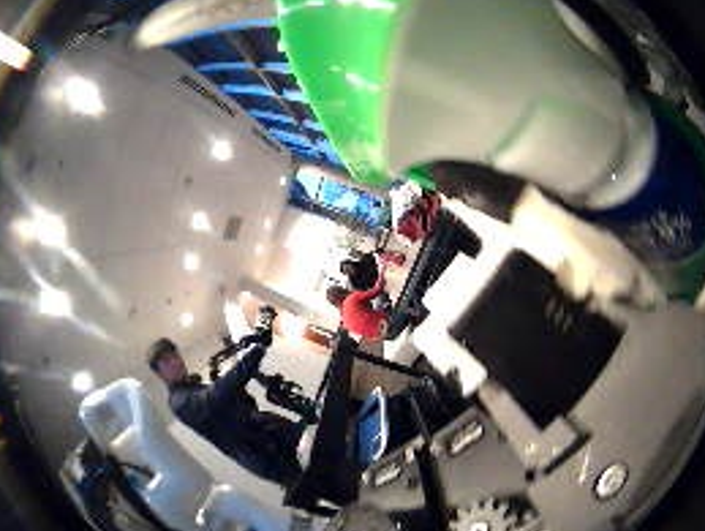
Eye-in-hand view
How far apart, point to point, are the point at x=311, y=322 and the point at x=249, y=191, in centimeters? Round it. approx. 390 centimeters
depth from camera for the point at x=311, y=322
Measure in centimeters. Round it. approx. 590 centimeters
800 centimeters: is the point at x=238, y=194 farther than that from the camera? no
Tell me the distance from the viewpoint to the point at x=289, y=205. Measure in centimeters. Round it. approx. 618 centimeters
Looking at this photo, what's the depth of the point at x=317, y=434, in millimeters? approx. 534 millimeters
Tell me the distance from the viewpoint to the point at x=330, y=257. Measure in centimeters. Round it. approx. 602 centimeters
